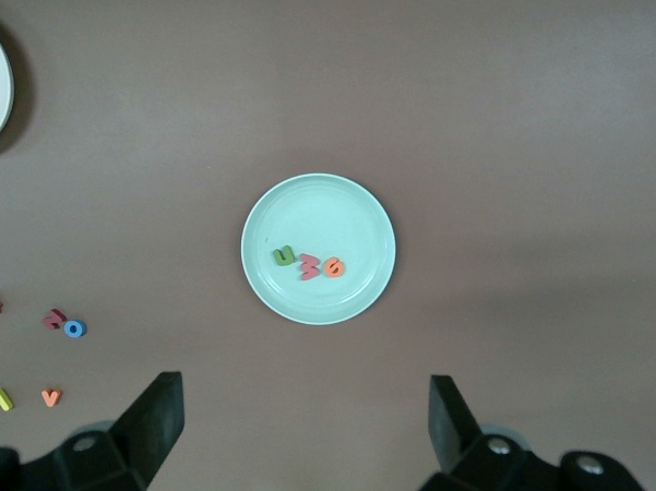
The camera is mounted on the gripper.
After a 64 centimetres push forward along its pointing axis, is the end effector still shy of the blue plate seen at [321, 215]?
no

Would the jaws have to travel up or down in the wrist-cam image to be aimed directly at the blue plate seen at [321, 215]?
up

